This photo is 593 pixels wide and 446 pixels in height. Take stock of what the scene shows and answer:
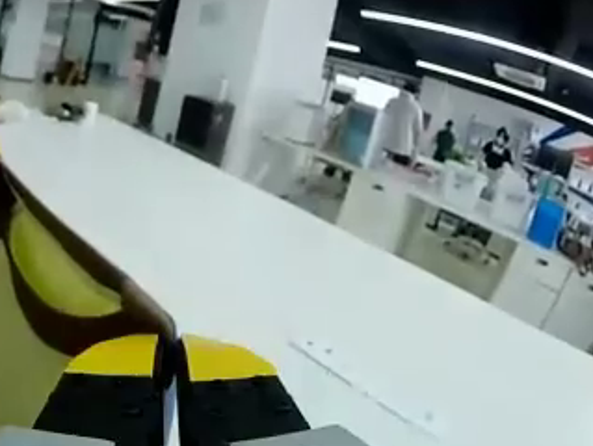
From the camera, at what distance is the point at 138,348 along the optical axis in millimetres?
98

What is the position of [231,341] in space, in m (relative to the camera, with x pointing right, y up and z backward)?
(-0.086, -0.173, -0.554)

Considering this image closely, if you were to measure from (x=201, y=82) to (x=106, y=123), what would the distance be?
159.0 cm

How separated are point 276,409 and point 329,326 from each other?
2.037 ft

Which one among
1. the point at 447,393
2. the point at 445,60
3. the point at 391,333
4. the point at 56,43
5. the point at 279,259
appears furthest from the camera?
the point at 445,60

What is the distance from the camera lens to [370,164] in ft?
8.259

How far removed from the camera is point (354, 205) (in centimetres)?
253.8

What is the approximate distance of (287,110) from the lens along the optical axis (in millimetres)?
2946

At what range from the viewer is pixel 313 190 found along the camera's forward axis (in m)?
4.421

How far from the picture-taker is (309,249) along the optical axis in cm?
97.4

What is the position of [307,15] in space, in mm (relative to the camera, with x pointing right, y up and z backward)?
(183, 1729, -3044)

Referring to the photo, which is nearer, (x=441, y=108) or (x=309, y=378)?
(x=309, y=378)

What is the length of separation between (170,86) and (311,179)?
83.18 inches

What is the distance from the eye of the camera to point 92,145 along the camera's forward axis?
4.005 feet

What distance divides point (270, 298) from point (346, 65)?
599.8 cm

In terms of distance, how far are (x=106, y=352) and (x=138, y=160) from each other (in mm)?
1258

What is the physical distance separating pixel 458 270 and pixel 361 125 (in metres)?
2.040

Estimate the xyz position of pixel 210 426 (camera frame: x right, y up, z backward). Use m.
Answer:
(-0.014, -0.041, -0.071)

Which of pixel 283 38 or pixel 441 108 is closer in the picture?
pixel 283 38

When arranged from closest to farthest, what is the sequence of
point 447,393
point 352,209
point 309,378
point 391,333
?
point 309,378 < point 447,393 < point 391,333 < point 352,209

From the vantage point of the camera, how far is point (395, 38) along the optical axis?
563.2 centimetres

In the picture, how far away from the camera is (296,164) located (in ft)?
12.112
